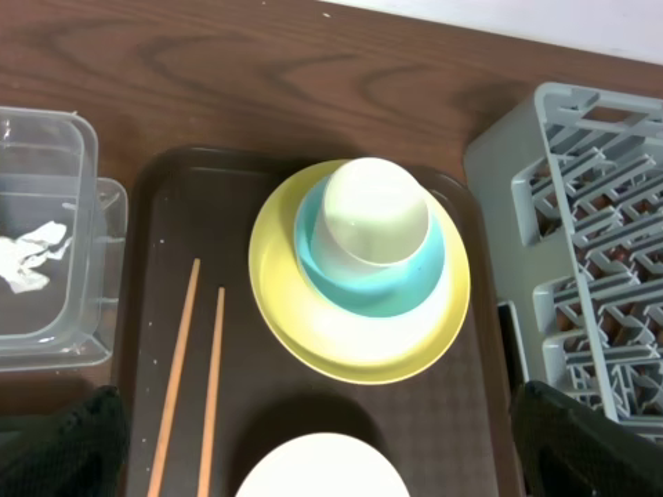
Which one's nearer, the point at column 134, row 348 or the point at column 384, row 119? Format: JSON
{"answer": "point at column 134, row 348"}
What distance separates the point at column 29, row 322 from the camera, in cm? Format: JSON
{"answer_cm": 29.1}
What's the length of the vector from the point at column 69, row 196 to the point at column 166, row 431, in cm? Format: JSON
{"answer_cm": 18.4}
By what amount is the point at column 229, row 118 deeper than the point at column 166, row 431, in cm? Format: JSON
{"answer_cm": 9.8}
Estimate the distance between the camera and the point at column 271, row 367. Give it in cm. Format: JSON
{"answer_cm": 33.1}
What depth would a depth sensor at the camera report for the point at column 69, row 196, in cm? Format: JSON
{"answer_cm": 32.6}
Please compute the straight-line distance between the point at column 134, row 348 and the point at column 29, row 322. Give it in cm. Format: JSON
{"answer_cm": 7.0}
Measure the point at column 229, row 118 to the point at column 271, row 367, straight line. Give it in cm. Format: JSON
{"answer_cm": 21.9}
